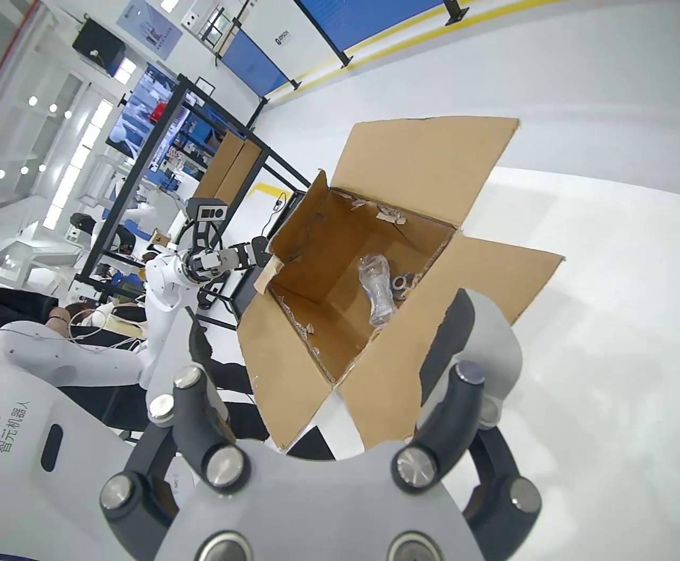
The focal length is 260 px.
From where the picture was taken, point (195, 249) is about 47.9 centimeters away.
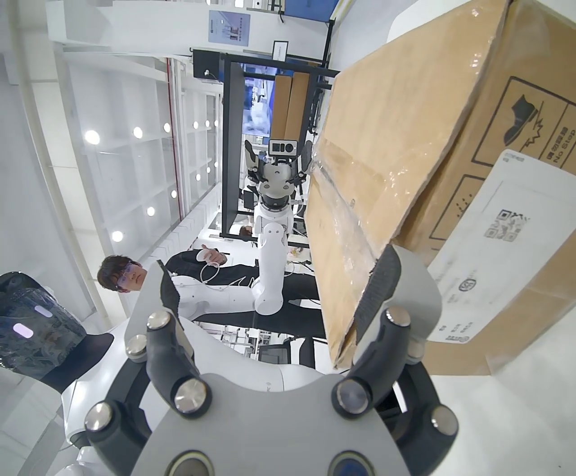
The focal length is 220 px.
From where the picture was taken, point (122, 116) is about 421.9 centimeters away.
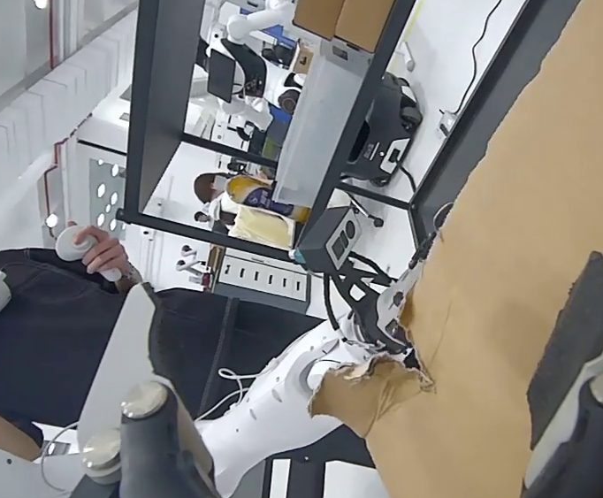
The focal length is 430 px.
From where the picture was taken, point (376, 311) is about 40.2 centimeters away.
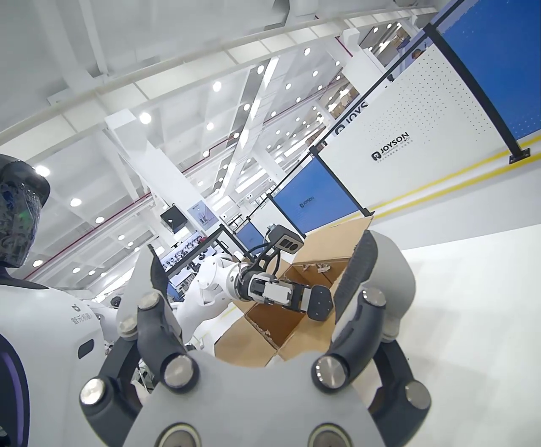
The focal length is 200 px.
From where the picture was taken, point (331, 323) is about 32.7 centimeters away.
